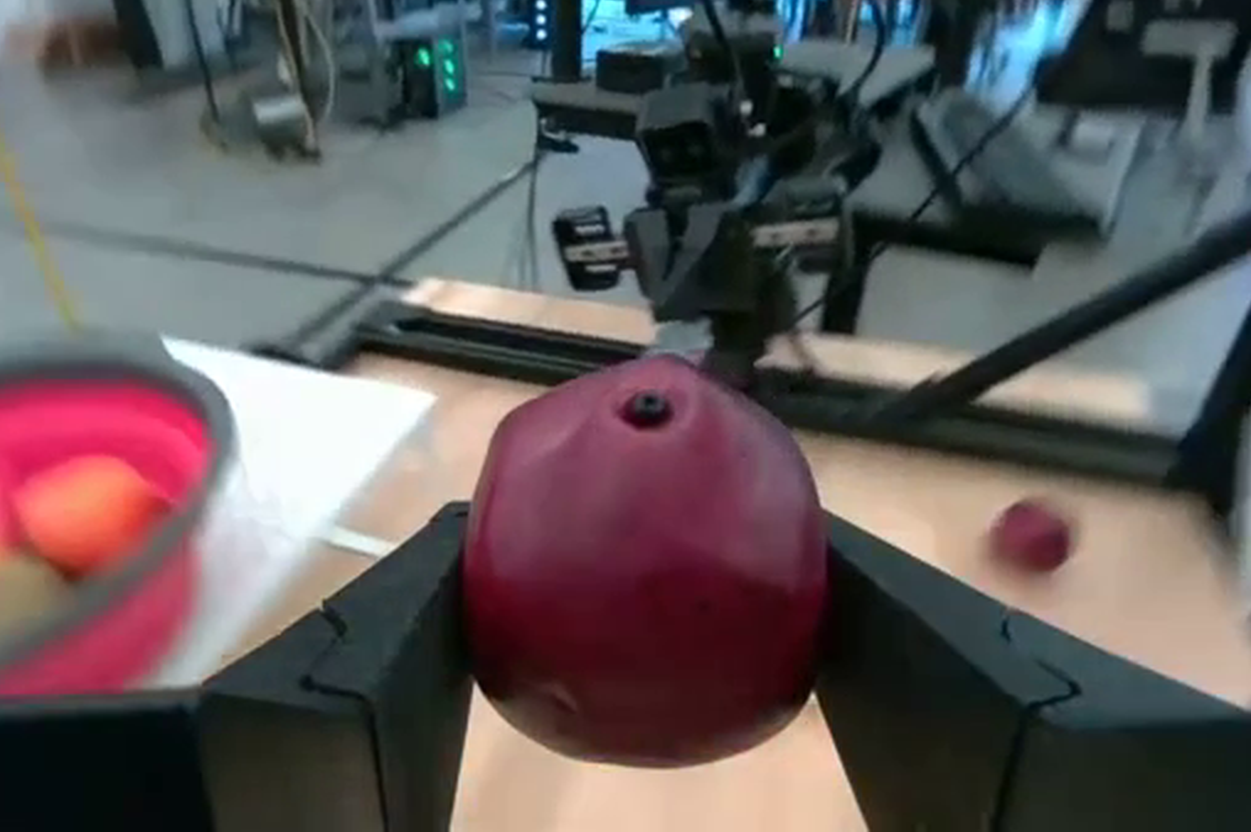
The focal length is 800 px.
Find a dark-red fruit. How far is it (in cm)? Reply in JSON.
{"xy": [643, 560], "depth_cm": 8.2}
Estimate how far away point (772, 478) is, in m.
0.09
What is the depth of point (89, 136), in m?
4.77
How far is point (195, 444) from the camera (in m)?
0.34
